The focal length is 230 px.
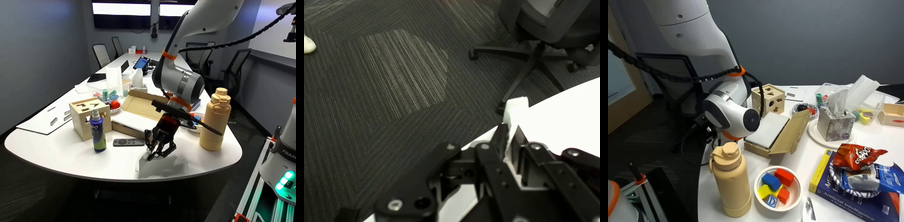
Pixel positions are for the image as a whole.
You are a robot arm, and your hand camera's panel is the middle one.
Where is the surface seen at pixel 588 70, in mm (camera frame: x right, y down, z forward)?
(874, -264, 1409)

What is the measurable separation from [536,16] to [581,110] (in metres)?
0.662

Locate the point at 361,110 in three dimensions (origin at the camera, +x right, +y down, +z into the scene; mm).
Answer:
(-427, -2, 1099)

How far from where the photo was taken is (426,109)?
1.136 meters

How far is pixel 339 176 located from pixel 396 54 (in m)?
0.720

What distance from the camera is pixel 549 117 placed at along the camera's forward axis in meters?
0.255

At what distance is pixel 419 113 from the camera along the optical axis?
1.117 metres

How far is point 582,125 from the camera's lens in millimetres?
253

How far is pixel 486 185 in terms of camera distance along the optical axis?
10.0 centimetres

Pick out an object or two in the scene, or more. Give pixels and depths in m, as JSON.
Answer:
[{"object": "towel", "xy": [516, 109], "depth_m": 0.171}]

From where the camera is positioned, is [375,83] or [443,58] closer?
[375,83]

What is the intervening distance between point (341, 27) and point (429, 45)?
541 millimetres

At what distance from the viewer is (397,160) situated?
980 millimetres

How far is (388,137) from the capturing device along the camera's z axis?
103.4cm

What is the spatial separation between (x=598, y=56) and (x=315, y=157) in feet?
3.936

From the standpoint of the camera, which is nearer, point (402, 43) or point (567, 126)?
point (567, 126)

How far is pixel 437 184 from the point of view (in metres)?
0.101

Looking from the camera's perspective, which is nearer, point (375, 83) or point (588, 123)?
point (588, 123)
